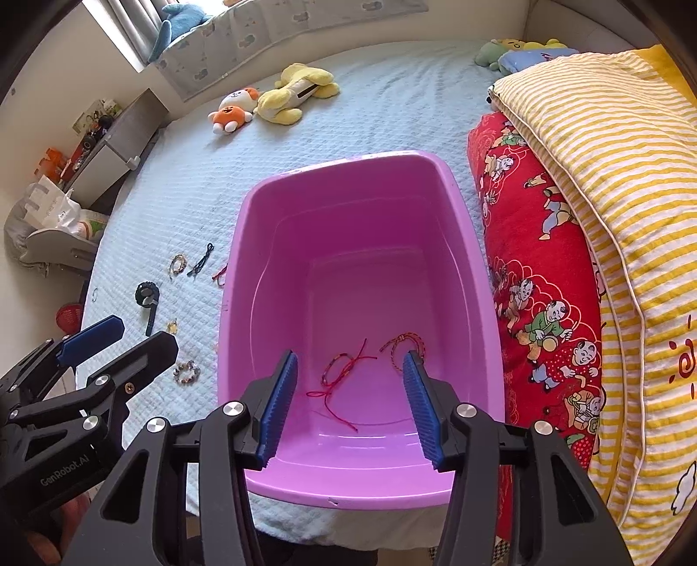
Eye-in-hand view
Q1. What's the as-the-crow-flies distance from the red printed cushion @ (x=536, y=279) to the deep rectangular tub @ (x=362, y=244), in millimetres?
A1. 281 millimetres

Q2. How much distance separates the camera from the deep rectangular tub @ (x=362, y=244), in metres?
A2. 0.43 metres

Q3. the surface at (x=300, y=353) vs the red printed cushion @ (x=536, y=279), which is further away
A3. The surface at (x=300, y=353)

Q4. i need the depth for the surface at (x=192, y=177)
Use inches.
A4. 26 inches

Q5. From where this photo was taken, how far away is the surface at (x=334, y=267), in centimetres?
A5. 45 centimetres

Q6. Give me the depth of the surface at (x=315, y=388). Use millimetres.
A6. 395 millimetres

